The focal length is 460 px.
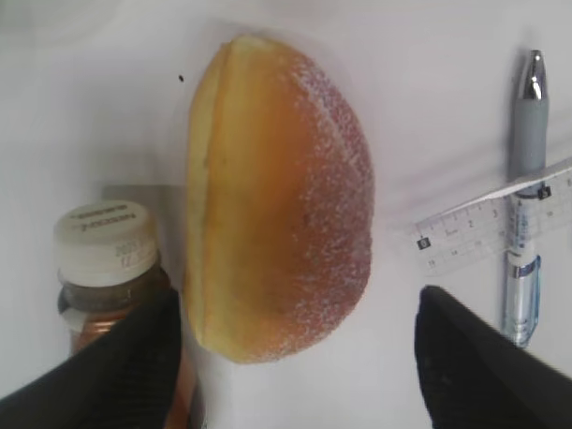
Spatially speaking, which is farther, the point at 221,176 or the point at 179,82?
the point at 179,82

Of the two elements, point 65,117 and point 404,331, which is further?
point 404,331

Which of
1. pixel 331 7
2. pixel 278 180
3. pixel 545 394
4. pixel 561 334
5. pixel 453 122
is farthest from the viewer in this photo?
pixel 561 334

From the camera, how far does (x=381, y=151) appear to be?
0.179 meters

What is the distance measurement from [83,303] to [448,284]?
153 millimetres

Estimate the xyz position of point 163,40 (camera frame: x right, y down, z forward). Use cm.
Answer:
(-4.2, -5.9, 15.7)

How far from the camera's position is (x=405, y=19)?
6.18 inches

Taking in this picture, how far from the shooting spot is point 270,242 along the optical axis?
127 millimetres

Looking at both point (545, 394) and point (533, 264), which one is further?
point (533, 264)

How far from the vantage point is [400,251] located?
202 mm

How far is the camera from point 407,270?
20.7cm

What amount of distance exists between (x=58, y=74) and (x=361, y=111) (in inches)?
4.26

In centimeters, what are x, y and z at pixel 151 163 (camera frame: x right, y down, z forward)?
(-5.2, -2.0, 17.7)

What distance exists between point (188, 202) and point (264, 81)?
0.043m

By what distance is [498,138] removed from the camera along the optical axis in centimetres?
17.9

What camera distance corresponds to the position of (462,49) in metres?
0.163

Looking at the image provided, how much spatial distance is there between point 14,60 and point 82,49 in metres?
0.024

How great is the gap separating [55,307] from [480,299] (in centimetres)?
19.2

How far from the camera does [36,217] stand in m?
0.185

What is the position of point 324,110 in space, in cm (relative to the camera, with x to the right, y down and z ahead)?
(1.1, -2.9, 12.9)

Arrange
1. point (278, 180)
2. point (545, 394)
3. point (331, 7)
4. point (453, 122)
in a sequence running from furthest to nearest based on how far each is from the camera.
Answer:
point (453, 122)
point (331, 7)
point (278, 180)
point (545, 394)

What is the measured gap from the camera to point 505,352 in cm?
8.7
